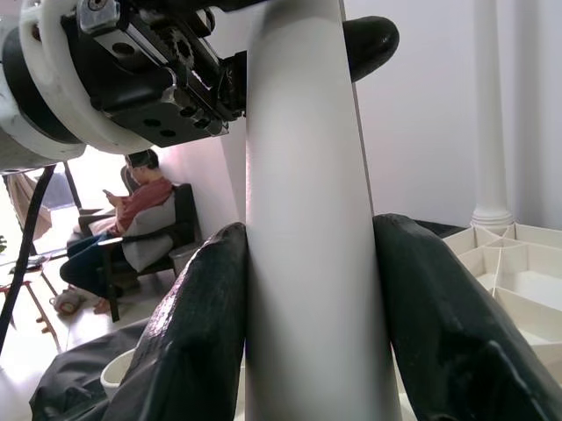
Prompt: How far away from the viewer does the point at x=400, y=255 sit?
Response: 7.3 cm

Prompt: How far away from the viewer does the point at x=515, y=103 sit?
Response: 55.5 cm

Prompt: If I'm looking through this camera, how far away is the point at x=303, y=343?
Response: 7.3 cm

Prompt: whats closer to the camera the point at x=388, y=302 or the point at x=533, y=223
Response: the point at x=388, y=302

Prompt: what's the real distance the point at x=474, y=228 to the point at x=533, y=223
Response: 8.4 cm

Prompt: how far the point at x=515, y=103 from the point at x=303, y=343
Response: 63.3 cm

Prompt: Quick check: how far is the point at x=400, y=255 from the point at x=388, y=302?
Response: 1.1 cm

